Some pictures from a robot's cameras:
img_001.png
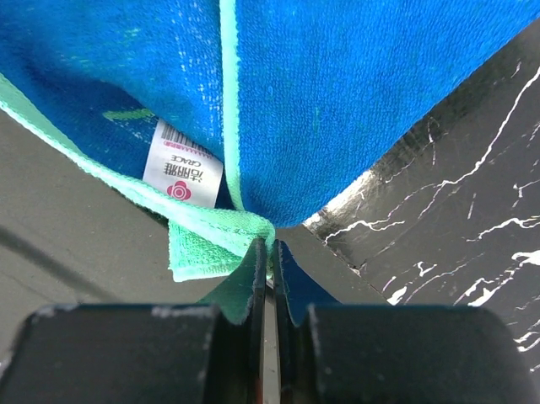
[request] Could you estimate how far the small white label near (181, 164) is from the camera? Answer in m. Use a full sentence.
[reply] The small white label near (181, 164) is at a depth of 0.129 m.
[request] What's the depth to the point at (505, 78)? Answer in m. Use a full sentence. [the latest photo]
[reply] The distance from the camera to the point at (505, 78) comes out to 0.145 m.
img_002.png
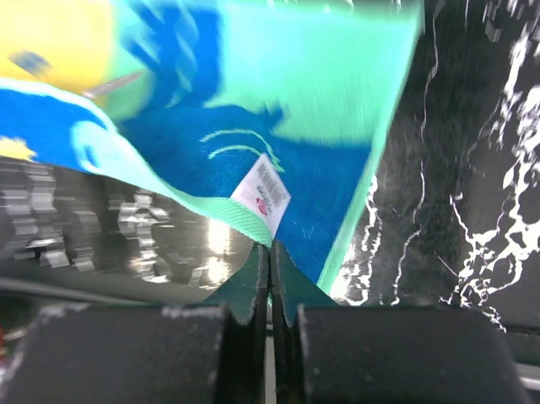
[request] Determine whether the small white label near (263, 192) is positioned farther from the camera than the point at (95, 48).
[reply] no
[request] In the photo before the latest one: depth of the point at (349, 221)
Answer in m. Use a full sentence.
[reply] The distance between the lens and the point at (349, 221) is 0.167 m.
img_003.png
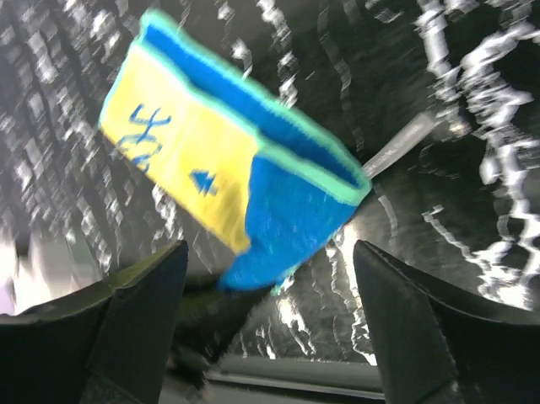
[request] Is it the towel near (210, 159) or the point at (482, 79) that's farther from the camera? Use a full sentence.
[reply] Seen from the camera, of the towel near (210, 159) and the point at (482, 79) the further one is the towel near (210, 159).
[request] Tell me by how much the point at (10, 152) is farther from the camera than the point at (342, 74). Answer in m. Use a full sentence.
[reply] The point at (10, 152) is farther from the camera than the point at (342, 74) by 0.283 m.
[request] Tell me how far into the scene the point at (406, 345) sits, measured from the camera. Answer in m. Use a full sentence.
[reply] The camera sees the point at (406, 345) at a depth of 0.091 m.
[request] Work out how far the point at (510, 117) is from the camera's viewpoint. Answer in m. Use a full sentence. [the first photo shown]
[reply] The distance between the lens and the point at (510, 117) is 0.153 m.
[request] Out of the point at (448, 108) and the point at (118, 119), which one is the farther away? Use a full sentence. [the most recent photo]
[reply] Ranking the point at (448, 108) and the point at (118, 119) by depth, the farther comes out as the point at (118, 119).
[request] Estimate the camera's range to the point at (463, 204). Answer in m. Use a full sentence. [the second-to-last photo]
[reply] The estimated depth of the point at (463, 204) from the camera is 0.284 m.
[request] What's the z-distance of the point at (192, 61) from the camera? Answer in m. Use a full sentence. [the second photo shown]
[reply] The depth of the point at (192, 61) is 0.292 m.
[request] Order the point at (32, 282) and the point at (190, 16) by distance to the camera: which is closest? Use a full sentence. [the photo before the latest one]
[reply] Between the point at (32, 282) and the point at (190, 16), the lens is nearest to the point at (190, 16).
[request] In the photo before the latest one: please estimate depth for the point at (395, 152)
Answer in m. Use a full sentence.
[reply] The depth of the point at (395, 152) is 0.285 m.
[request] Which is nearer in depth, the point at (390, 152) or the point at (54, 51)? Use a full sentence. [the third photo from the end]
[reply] When the point at (390, 152) and the point at (54, 51) are compared by distance to the camera, the closer is the point at (54, 51).
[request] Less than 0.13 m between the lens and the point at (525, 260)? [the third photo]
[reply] no
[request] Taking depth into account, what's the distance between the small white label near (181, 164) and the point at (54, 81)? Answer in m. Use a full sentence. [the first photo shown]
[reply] As the crow flies, the small white label near (181, 164) to the point at (54, 81) is 0.054 m.
